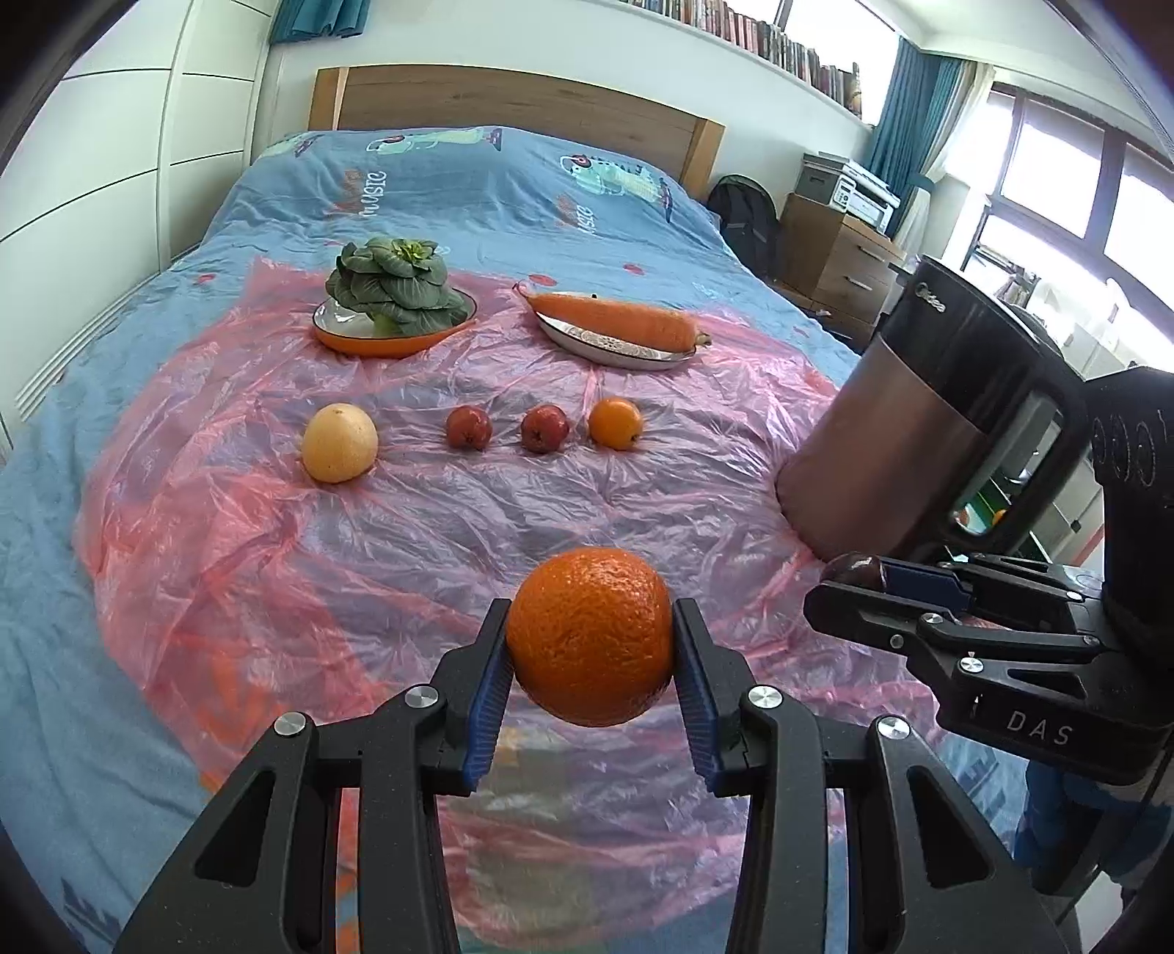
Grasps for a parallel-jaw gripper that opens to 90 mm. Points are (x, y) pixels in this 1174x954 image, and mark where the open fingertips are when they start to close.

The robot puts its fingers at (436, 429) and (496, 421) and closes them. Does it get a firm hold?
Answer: Yes

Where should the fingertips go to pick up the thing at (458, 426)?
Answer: [[426, 431], [508, 424]]

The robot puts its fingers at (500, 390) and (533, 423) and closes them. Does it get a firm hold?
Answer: No

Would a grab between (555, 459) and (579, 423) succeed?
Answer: No

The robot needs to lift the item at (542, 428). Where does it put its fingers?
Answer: [[498, 415], [591, 447]]

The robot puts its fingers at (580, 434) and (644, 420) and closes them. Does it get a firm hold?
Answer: Yes

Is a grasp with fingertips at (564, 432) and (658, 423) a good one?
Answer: No

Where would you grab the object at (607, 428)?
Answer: [[564, 405], [666, 451]]

